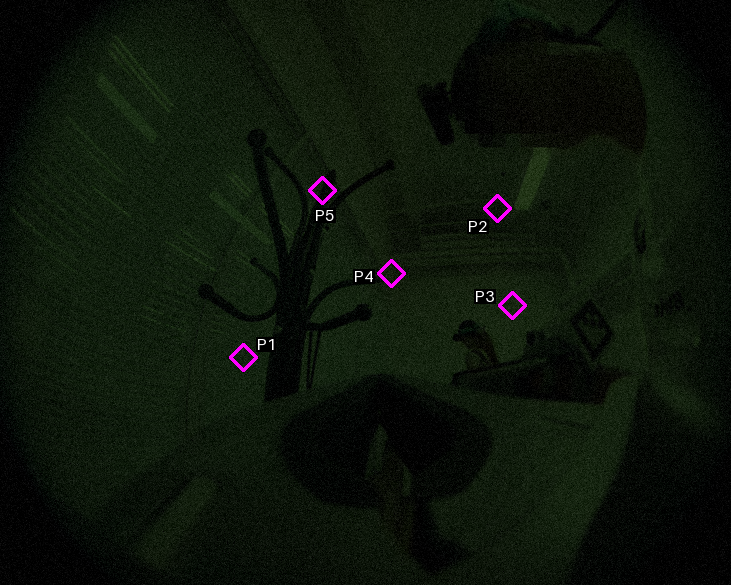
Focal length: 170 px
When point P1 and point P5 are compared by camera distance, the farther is point P1.
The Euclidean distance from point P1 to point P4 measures 267.4 cm.
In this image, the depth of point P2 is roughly 238.4 cm.
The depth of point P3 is 249.4 cm.
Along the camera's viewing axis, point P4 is 302.2 cm out.
